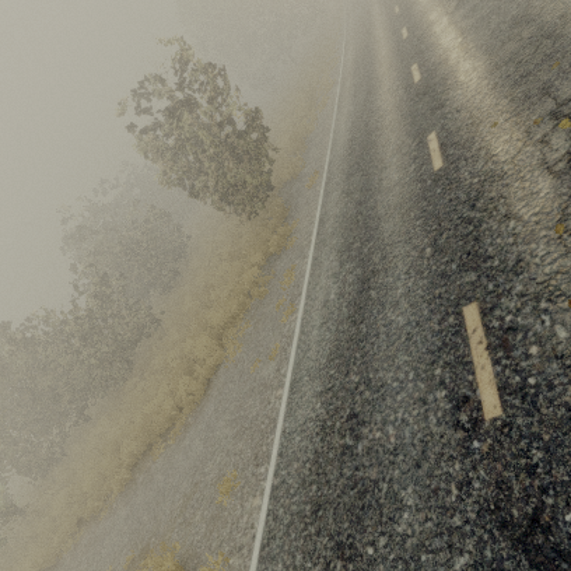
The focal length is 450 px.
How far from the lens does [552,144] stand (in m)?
5.65

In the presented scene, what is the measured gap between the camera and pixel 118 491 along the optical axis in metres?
12.7

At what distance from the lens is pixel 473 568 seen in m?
3.29

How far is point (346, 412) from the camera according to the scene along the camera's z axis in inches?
228

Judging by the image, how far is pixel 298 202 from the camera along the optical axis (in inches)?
591

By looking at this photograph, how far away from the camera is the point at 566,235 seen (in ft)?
15.0

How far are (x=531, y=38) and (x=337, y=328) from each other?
6.15 m

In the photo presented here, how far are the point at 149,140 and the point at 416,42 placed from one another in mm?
8769

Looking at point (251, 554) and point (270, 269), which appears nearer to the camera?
point (251, 554)

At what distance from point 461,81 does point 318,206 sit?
15.2ft

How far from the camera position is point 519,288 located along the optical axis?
462 centimetres

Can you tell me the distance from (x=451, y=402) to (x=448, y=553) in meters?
1.40

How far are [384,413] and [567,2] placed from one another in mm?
7773

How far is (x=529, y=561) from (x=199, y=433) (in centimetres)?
823

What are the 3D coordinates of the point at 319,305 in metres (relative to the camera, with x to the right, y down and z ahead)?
(0.66, 0.40, 8.46)

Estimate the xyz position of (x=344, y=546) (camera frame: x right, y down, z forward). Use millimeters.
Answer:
(611, 2678, 4461)

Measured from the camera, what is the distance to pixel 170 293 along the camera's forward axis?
23845 millimetres

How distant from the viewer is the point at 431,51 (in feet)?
39.6

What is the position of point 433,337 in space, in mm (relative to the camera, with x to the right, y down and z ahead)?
(1754, 630, 5238)

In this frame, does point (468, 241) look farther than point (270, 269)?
No

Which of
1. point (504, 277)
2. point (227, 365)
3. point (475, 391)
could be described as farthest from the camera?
point (227, 365)

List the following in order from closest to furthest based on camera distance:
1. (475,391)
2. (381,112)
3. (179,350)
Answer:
(475,391)
(381,112)
(179,350)

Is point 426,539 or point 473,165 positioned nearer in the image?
point 426,539
